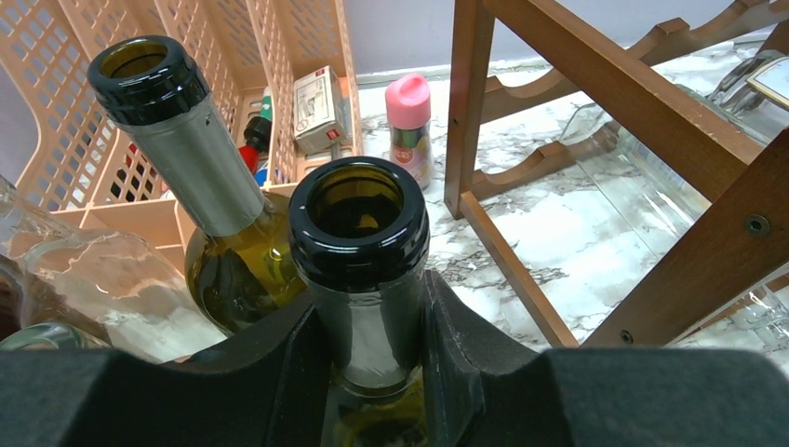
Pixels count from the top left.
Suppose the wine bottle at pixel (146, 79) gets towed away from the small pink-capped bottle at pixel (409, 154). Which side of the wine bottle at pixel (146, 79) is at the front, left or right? left
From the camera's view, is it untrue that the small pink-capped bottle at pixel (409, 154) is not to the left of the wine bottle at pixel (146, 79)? no
